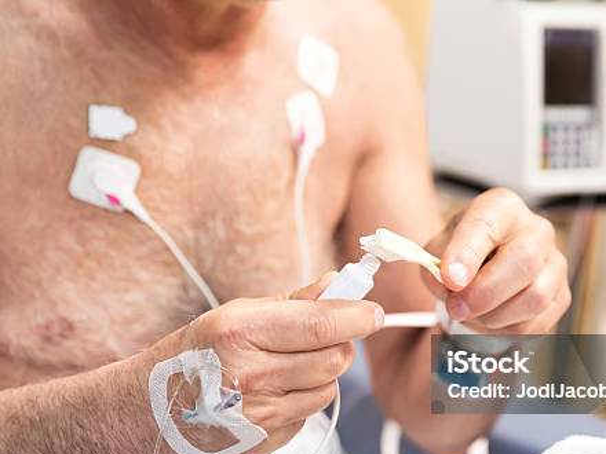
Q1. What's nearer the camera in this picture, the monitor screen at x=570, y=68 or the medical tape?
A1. the medical tape

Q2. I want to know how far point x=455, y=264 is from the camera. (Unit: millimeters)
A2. 1029 mm

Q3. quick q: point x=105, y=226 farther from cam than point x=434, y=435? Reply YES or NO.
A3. NO

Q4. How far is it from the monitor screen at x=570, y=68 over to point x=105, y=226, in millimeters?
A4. 1126 mm

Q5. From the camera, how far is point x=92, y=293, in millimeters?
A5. 1123 mm

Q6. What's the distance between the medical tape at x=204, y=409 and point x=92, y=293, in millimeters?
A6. 211 mm

